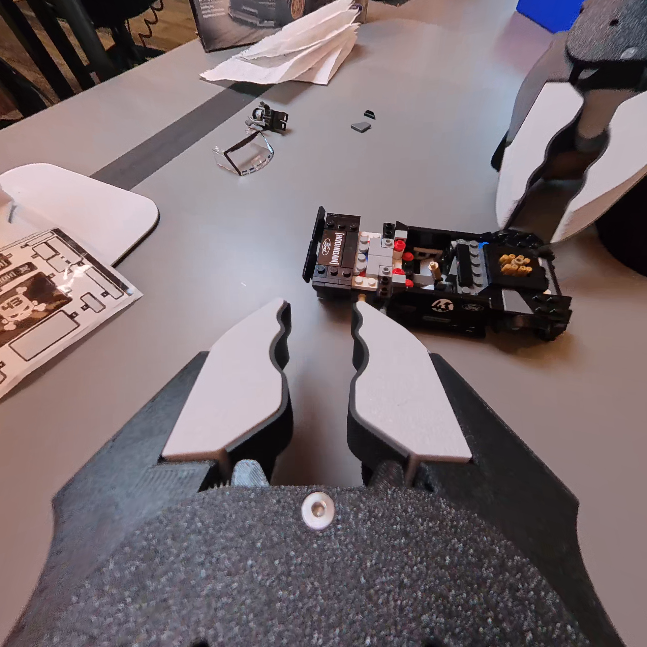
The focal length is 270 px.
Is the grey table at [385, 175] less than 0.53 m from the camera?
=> Yes
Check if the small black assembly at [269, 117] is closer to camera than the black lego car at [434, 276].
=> No
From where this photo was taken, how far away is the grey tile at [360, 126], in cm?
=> Approximately 29.3 cm
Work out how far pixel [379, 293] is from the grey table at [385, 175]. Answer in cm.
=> Approximately 15.5 cm
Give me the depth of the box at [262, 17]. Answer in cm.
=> Approximately 38.4 cm
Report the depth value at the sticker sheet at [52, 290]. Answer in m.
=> Approximately 0.177 m
